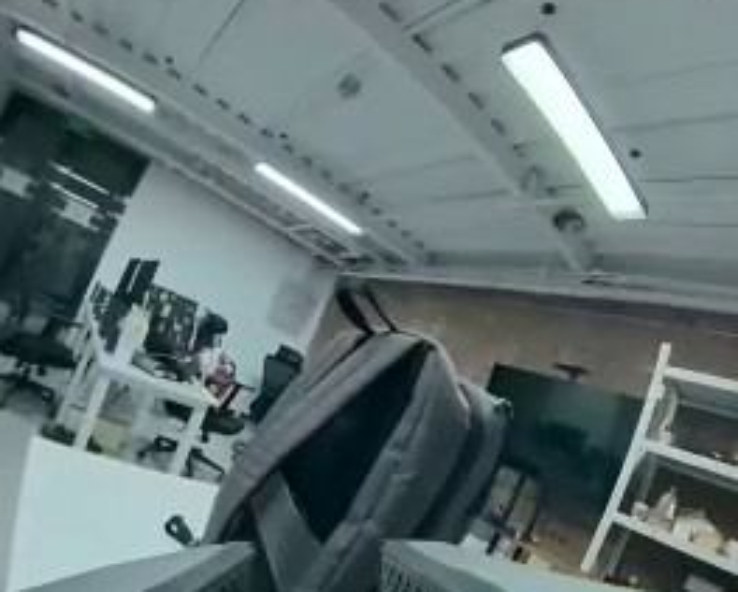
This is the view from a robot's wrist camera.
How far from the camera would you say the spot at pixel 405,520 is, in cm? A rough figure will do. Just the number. 32
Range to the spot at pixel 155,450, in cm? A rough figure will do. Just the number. 295
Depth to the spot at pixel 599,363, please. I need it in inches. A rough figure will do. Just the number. 128
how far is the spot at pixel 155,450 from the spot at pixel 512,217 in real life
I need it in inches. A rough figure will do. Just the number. 140
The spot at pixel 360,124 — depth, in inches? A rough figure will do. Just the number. 128
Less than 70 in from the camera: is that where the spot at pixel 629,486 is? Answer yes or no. No
